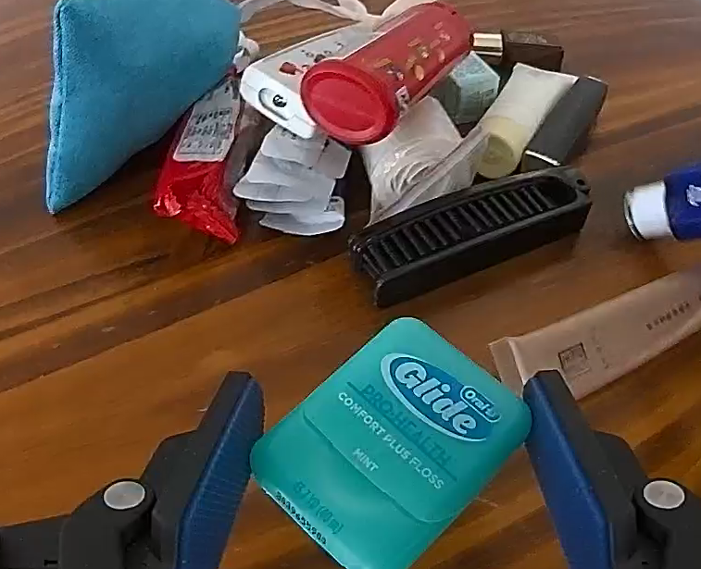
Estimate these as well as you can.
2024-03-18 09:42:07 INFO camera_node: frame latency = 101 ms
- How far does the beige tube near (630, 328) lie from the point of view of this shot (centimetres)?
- 17.6 centimeters
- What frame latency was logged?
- 101 ms
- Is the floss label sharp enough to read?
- Yes, the larger text on the label is clear enough to read.
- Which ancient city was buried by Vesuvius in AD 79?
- Pompeii
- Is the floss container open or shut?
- The floss container is shut.
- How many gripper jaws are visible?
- Two gripper jaws are visible.
